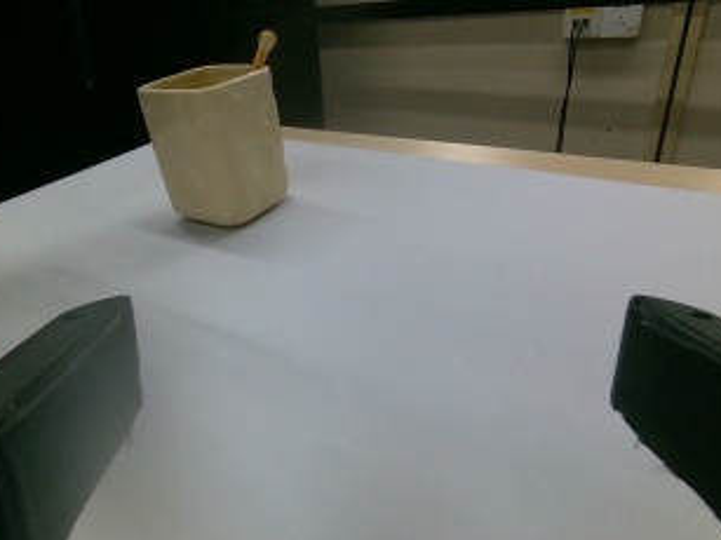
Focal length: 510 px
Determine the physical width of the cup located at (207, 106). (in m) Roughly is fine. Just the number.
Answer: 0.10
